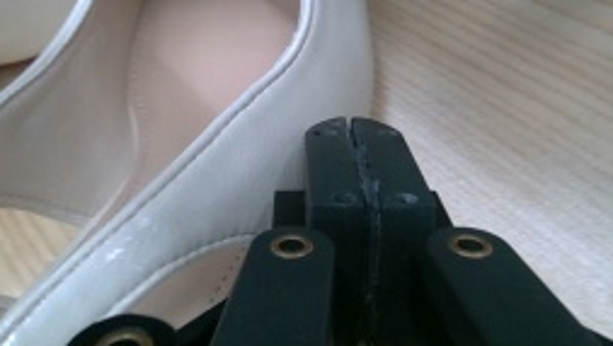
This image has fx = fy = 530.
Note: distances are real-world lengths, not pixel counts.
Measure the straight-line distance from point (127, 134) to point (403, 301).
~10.9 centimeters

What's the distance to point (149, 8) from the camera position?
~16.9 centimeters

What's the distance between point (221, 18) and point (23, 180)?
~7.5 centimeters

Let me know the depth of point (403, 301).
~8.2 centimeters

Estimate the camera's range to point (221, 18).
~16.3 centimeters

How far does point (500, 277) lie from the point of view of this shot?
~6.8 centimeters

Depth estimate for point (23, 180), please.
~13.1 centimeters

